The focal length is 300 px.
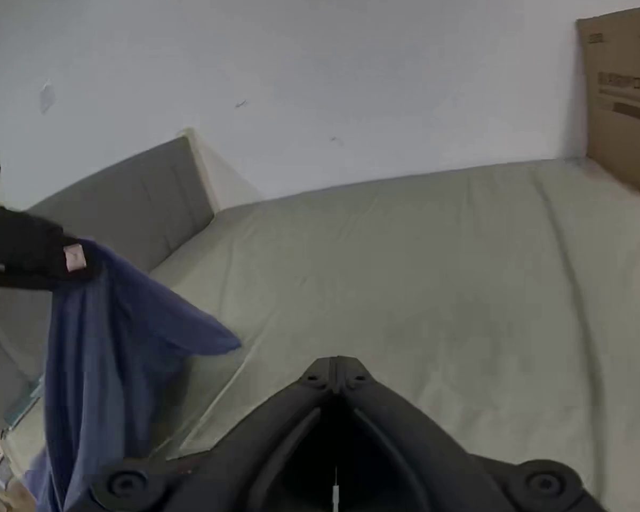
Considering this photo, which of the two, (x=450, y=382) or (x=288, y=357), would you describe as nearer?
(x=450, y=382)

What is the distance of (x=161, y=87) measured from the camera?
105.6 cm

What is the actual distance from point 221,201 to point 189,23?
77.6 centimetres

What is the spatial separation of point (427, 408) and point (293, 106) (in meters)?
1.005

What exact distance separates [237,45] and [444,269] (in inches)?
40.52

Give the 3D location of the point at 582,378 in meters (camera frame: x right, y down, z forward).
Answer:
(0.297, 0.148, 0.242)

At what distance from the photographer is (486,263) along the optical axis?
0.480 metres

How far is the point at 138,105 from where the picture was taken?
112.4 cm

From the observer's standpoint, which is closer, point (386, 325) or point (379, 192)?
point (386, 325)

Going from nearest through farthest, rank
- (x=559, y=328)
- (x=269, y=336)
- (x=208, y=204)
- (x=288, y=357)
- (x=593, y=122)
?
(x=559, y=328), (x=288, y=357), (x=269, y=336), (x=593, y=122), (x=208, y=204)

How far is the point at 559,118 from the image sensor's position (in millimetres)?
747

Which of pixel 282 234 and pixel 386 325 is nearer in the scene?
pixel 386 325

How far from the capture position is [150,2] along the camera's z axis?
0.851m

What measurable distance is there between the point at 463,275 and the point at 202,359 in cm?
46.2

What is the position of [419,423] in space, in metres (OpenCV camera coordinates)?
(0.025, 0.044, 0.068)

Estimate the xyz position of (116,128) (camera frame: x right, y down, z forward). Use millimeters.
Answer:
(-1038, -616, 1216)

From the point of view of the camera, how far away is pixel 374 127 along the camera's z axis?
3.133 feet

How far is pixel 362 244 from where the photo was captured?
0.666 metres

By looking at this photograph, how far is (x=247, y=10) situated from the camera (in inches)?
32.36

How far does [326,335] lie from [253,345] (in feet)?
0.398

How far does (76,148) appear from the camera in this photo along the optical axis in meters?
1.351

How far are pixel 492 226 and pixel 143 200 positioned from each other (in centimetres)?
100.3

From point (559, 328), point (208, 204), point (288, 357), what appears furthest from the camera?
point (208, 204)
